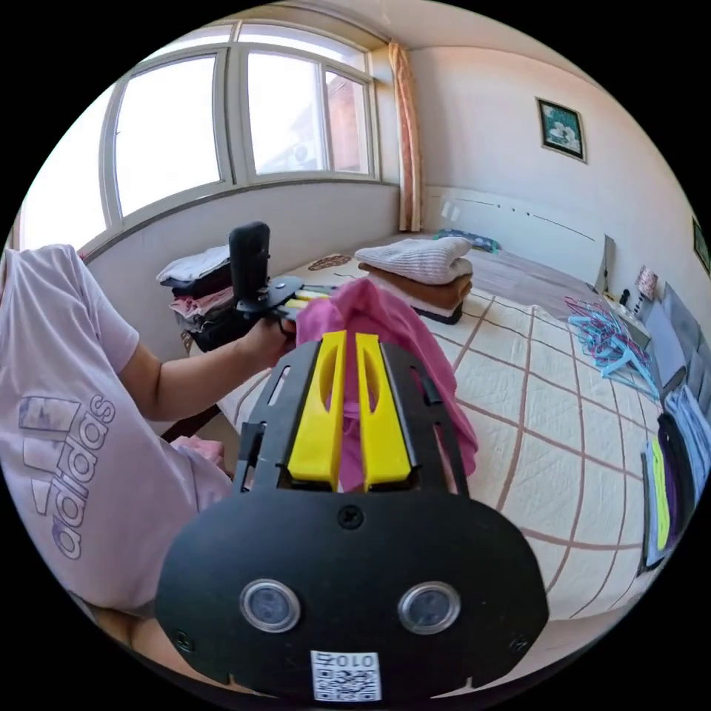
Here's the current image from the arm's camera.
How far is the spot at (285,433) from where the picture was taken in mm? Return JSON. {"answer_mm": 70}
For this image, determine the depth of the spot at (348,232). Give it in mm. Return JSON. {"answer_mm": 1299}
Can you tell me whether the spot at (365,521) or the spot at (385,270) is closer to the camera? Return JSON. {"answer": "spot at (365,521)"}
